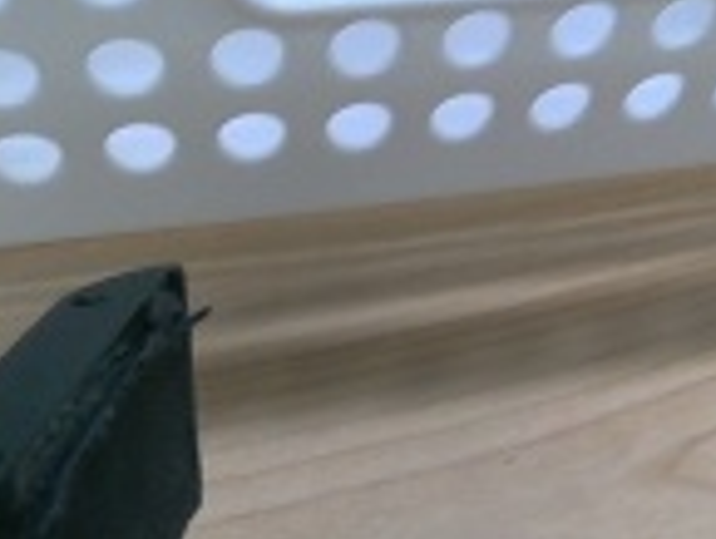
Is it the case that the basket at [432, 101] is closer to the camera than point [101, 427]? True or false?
False
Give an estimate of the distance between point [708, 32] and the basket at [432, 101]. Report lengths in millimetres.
About 41 millimetres
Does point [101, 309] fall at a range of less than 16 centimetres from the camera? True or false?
True
